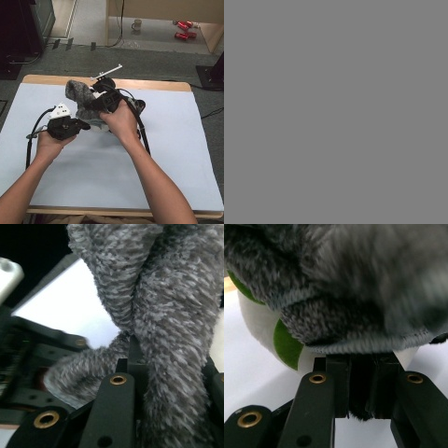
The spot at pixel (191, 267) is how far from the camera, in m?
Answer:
about 0.073 m
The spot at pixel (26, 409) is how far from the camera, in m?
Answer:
about 0.128 m
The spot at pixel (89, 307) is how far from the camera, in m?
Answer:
about 0.367 m
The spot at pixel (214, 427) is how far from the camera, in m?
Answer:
about 0.063 m
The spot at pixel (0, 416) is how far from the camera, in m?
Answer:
about 0.123 m
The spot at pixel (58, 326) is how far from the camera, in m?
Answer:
about 0.376 m
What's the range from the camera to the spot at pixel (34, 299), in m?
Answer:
about 0.430 m
